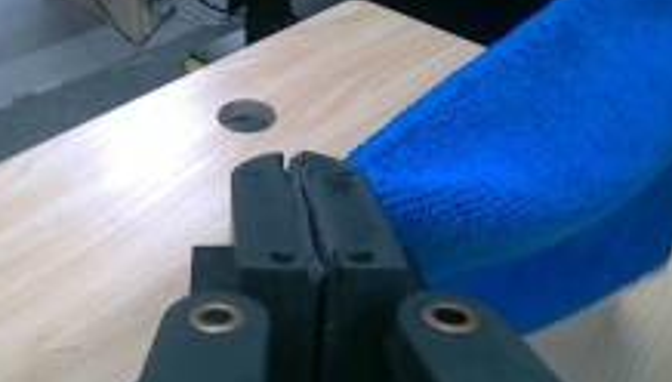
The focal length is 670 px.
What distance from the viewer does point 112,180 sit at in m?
0.48

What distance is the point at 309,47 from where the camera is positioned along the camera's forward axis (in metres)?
0.66

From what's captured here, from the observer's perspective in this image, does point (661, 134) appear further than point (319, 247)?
Yes

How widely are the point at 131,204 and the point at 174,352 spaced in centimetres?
41.6

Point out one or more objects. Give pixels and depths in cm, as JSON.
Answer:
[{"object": "blue cloth", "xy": [568, 127], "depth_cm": 15.1}]

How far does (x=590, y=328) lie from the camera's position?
0.43 m

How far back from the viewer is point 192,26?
1.90 m

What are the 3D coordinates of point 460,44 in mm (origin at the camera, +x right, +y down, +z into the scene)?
(119, -144, 682)

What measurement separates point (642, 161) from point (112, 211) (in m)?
0.37

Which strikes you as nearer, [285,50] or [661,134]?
[661,134]

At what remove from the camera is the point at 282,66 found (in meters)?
0.62

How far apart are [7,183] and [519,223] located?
1.415 ft

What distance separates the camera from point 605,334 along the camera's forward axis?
16.75 inches

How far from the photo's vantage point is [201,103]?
565 millimetres

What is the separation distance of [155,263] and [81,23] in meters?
1.65

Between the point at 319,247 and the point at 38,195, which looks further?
the point at 38,195

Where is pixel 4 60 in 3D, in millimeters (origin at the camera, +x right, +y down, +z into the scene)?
(-888, -353, 1663)

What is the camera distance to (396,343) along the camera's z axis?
0.07m
